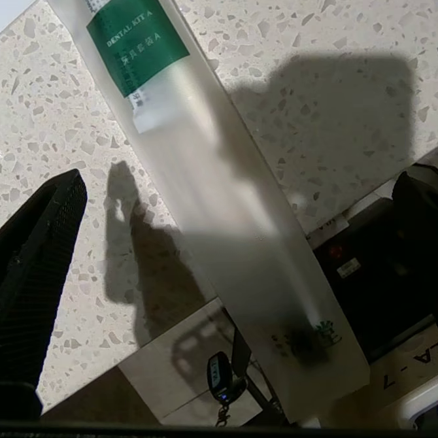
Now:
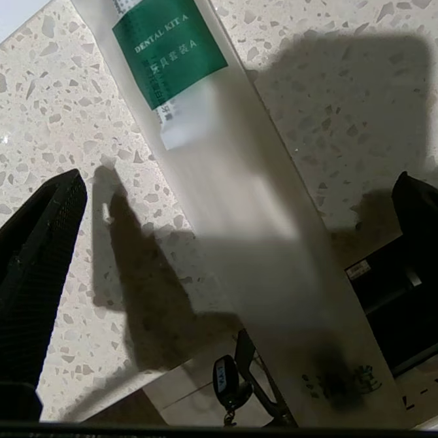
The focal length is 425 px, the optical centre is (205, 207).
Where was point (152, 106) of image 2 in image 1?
[124, 94]
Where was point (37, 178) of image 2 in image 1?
[24, 166]
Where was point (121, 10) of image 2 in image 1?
[93, 9]
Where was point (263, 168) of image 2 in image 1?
[228, 148]
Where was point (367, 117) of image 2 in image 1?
[317, 97]
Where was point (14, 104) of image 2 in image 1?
[0, 100]
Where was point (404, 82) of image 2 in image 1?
[348, 64]
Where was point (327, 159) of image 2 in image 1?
[284, 136]
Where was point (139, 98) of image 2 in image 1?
[113, 88]
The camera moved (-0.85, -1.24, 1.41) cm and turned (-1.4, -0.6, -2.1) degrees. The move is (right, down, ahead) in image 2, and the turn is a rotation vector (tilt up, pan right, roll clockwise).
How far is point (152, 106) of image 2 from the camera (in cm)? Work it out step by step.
Same point in image 1: (124, 94)
Lens distortion: small
Corrected for the turn = (124, 94) rotated by (1.4, 0.6, 2.1) degrees = (132, 80)
Parallax in y = 80 - 106 = -26 px
Pixels from centre = 80 - 207 = -127 px
Depth = (focal length * move down - pixels from centre * move ahead) / parallax = (425 * (-1.24) - (-127) * 1.41) / (-26) = (-527 - (-179.07)) / (-26) = -347.93 / (-26) = 13.4 cm
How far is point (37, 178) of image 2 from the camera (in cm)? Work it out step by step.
Same point in image 1: (24, 166)
Lens distortion: small
Corrected for the turn = (24, 166) rotated by (1.4, 0.6, 2.1) degrees = (31, 149)
Parallax in y = 149 - 178 = -29 px
Pixels from centre = 149 - 207 = -58 px
Depth = (focal length * move down - pixels from centre * move ahead) / parallax = (425 * (-1.24) - (-58) * 1.41) / (-29) = (-527 - (-81.78)) / (-29) = -445.22 / (-29) = 15.4 cm
